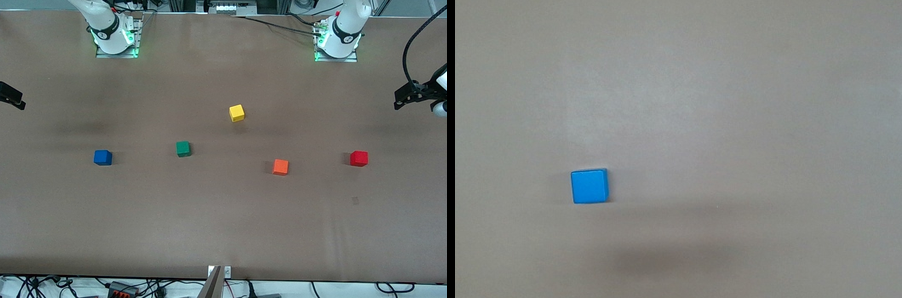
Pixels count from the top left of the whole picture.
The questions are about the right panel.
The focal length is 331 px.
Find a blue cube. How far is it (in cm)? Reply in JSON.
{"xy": [589, 185], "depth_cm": 50.2}
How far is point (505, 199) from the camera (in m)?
0.554
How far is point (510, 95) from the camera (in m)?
0.528
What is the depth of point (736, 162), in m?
0.545
